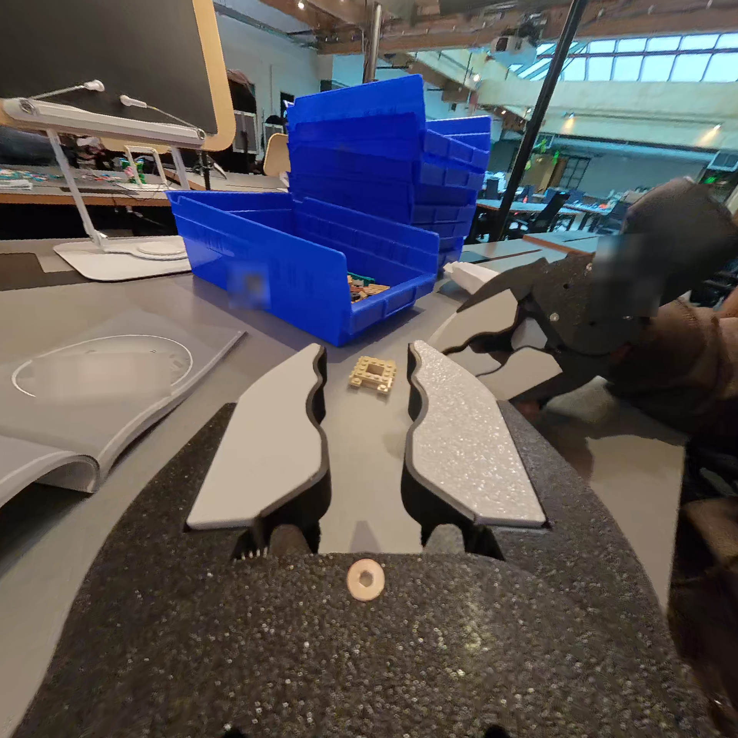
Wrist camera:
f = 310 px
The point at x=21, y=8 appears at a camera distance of 0.327 m.
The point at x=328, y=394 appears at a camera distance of 0.271 m.
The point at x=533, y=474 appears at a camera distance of 0.071 m.
